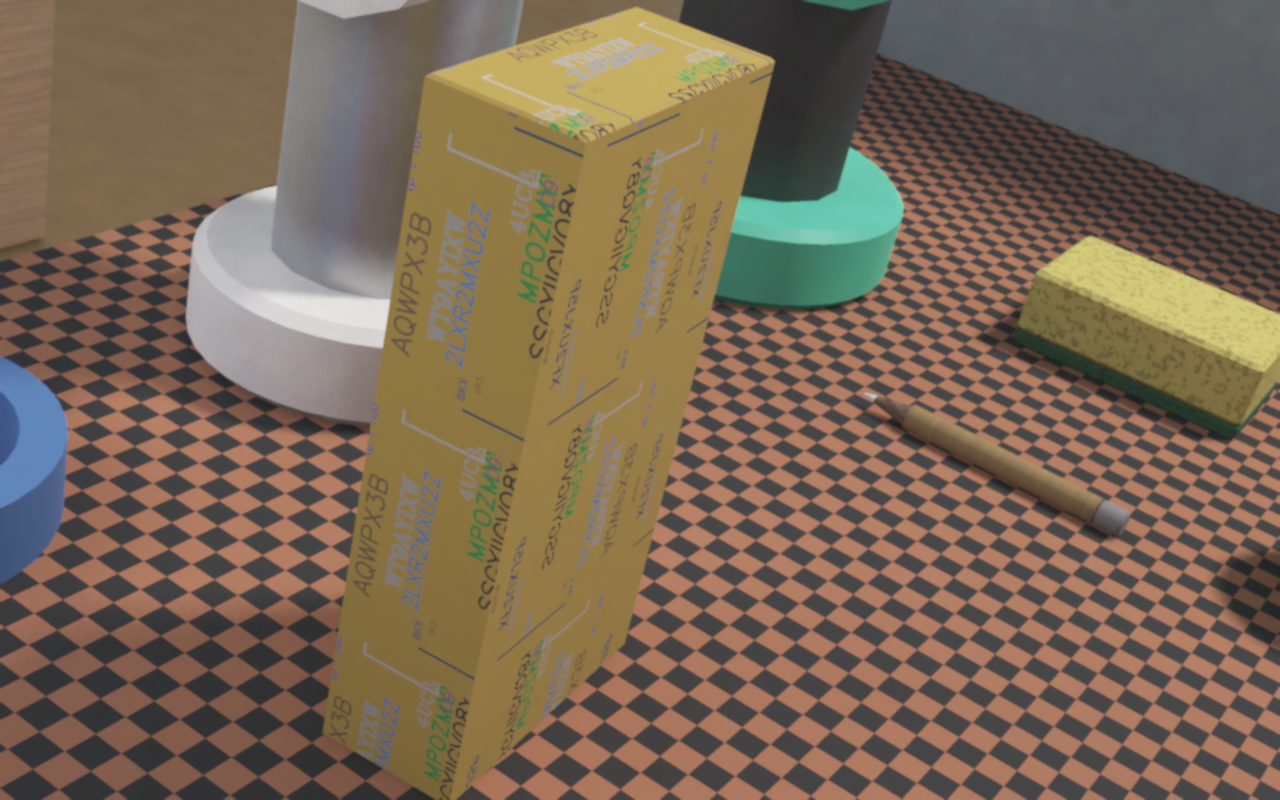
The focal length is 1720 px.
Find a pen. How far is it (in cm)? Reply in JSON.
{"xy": [1007, 465], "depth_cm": 59.5}
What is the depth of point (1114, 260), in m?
0.713
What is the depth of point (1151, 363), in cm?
67.2
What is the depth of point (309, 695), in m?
0.429
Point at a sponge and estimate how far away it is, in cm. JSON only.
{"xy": [1154, 335], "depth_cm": 66.8}
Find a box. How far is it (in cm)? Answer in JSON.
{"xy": [533, 380], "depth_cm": 34.9}
